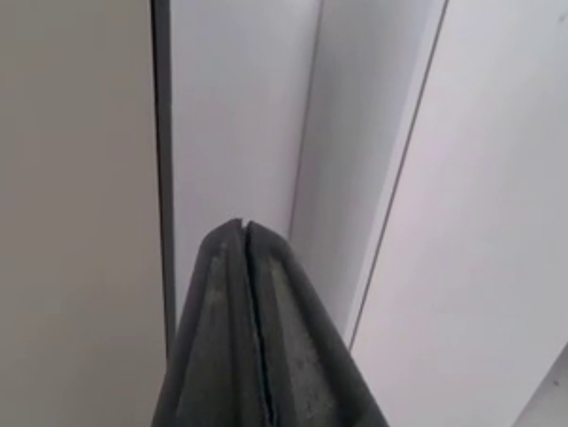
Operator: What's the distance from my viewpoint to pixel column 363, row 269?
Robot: Around 21.5 inches.
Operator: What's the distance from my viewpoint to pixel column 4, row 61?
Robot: Around 14.8 inches.
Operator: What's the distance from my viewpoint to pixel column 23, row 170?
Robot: Around 16.8 inches.
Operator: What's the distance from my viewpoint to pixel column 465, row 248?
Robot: Around 21.5 inches.
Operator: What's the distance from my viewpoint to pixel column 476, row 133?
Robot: Around 18.3 inches.
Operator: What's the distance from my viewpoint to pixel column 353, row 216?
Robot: Around 22.1 inches.
